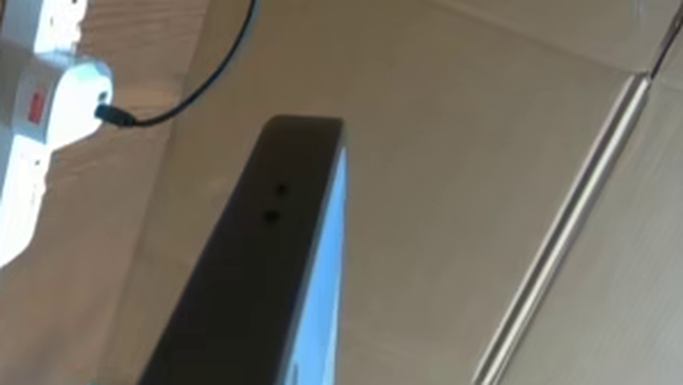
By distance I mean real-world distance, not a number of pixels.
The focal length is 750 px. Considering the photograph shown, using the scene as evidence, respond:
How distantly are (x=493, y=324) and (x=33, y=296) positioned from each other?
50.0cm

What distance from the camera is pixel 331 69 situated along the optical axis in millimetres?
807

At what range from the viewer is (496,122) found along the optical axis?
2.636 feet

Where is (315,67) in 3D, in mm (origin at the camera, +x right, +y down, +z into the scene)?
(-31, -135, 808)

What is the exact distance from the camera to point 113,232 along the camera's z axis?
761 millimetres

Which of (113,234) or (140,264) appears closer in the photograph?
(113,234)

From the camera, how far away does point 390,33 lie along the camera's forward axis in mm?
792

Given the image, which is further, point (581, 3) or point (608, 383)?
point (608, 383)

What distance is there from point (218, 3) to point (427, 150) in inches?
10.81

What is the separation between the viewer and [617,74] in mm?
781

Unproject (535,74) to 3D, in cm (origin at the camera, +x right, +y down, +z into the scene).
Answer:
(19.3, -12.0, 78.8)

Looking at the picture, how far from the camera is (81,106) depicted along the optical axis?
1.383 ft

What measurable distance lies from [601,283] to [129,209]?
51.1 cm

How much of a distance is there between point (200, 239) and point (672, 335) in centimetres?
52.6

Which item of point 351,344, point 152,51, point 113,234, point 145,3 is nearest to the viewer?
point 145,3

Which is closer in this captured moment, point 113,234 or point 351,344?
point 113,234

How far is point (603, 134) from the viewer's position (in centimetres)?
79.6

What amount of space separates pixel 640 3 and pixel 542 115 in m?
0.139

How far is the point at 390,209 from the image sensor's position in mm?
838

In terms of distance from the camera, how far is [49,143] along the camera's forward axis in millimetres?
407

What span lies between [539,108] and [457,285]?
21.1 cm

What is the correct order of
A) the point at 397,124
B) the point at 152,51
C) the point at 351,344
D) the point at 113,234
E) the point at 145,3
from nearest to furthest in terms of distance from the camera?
the point at 145,3 → the point at 152,51 → the point at 113,234 → the point at 397,124 → the point at 351,344

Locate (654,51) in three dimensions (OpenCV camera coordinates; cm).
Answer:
(30.2, -13.8, 77.2)
